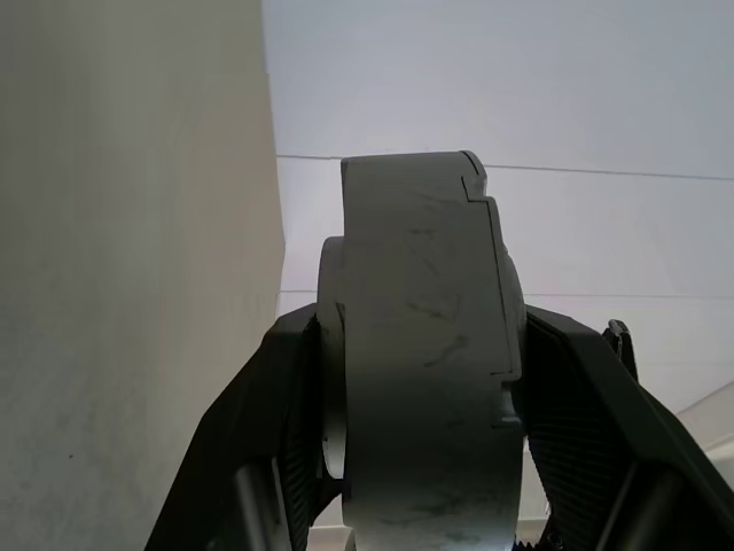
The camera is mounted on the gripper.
Query: Which one is deeper in the image, the motor housing at pixel x=427, y=357 or the spot at pixel x=70, y=436?
Result: The spot at pixel x=70, y=436.
Query: How far is it from the motor housing at pixel x=427, y=357 over to the spot at pixel x=397, y=448 in cm?
Result: ~1.6 cm.
Query: 63 cm — is the spot at pixel x=180, y=123 closer than that to the camera? (yes/no)
Result: Yes.
Query: Guess how far the spot at pixel x=397, y=448 is from the lens. (in cm)
Result: ~7.5 cm.
Query: Find the distance between the spot at pixel x=234, y=387 and the spot at pixel x=180, y=123. (in cm)
Result: ~23.8 cm.
Query: Please compare the spot at pixel x=404, y=311 and the spot at pixel x=96, y=377 and say which is nearer to the camera.
Result: The spot at pixel x=404, y=311.
Query: Say the depth of the spot at pixel x=125, y=408. (in cm)
Result: ~18.7 cm.
